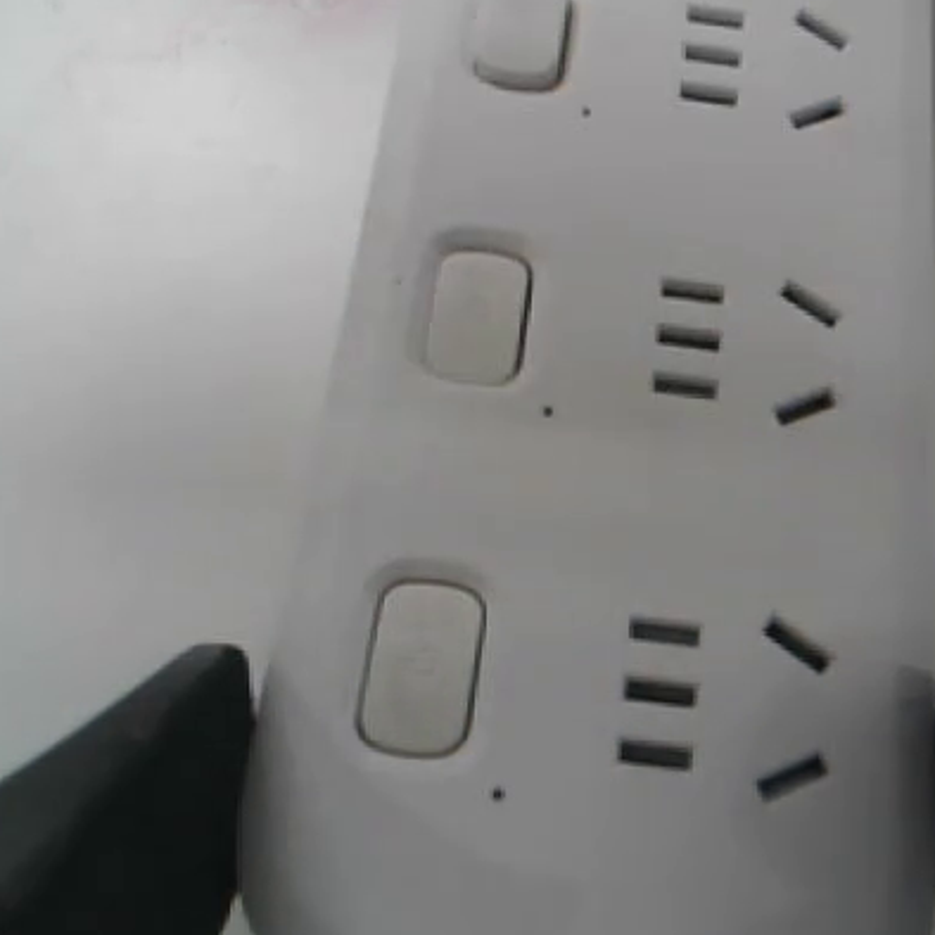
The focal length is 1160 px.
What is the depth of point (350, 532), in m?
0.12
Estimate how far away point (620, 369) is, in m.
0.12
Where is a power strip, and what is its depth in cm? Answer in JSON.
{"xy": [594, 779], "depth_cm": 11.0}
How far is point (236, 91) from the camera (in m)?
0.18
